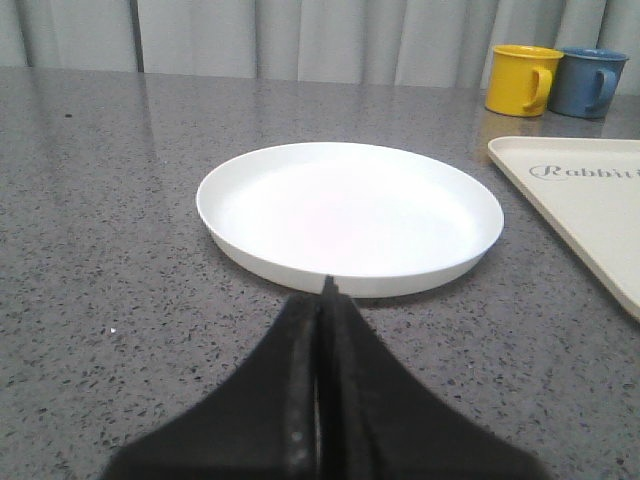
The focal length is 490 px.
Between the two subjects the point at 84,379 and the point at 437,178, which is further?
the point at 437,178

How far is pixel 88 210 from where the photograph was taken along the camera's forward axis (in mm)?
314

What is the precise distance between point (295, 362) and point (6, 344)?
0.577 ft

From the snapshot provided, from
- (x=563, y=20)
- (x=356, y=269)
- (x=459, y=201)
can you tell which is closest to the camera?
(x=356, y=269)

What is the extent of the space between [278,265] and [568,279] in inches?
6.28

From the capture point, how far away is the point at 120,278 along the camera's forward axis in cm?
24.9

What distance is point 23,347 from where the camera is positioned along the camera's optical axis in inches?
8.00

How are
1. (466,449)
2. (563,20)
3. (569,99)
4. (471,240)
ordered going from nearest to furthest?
(466,449) < (471,240) < (569,99) < (563,20)

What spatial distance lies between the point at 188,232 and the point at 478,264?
17.1cm

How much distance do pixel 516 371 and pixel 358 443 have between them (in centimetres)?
15.9

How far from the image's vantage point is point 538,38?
675mm

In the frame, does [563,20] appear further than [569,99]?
Yes

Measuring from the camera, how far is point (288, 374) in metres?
0.080

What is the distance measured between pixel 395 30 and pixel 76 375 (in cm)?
60.5

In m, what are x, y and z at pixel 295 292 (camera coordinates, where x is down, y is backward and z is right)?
(0.037, -0.245, -0.013)

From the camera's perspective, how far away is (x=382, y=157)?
0.381 m

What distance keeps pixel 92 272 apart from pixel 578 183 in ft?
1.140

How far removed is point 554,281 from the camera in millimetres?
266

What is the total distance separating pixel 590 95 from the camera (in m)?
0.558

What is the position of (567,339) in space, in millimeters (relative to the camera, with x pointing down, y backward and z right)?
(55, -224, 112)

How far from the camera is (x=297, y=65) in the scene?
68.4cm

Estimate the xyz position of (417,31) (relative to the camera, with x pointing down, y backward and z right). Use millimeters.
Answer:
(-249, -658, 129)

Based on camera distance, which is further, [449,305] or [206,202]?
[206,202]
